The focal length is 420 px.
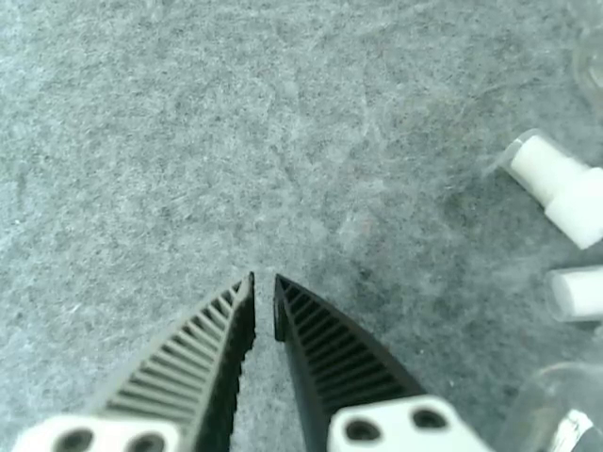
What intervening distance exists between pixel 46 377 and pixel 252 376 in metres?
0.074

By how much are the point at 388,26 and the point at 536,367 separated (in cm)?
13.2

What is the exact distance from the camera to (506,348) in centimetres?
13.4

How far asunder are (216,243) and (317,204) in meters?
0.040

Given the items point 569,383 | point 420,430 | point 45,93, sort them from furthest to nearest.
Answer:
1. point 45,93
2. point 569,383
3. point 420,430

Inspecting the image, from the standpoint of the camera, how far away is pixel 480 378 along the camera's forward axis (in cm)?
13.3

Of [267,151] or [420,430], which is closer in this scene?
[420,430]

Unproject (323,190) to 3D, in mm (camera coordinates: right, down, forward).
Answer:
(8, -14, 154)

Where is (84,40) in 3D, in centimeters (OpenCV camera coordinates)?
(-9.3, -8.1, 18.4)

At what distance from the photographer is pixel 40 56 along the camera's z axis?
0.185m

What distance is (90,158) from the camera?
0.170m

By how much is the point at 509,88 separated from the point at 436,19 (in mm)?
39

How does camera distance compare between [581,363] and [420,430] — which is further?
[581,363]

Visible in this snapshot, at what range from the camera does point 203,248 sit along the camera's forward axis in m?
0.155

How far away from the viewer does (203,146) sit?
0.542ft

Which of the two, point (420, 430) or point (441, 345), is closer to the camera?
point (420, 430)

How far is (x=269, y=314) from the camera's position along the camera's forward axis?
0.146 m

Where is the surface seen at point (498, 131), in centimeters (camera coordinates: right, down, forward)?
(7.0, -3.5, 15.1)

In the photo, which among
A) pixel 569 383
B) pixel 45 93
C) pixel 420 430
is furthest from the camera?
pixel 45 93

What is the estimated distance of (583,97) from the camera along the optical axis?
0.150 m

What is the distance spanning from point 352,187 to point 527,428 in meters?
0.093

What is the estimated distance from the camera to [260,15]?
0.576 feet

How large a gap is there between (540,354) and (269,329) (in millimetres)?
86
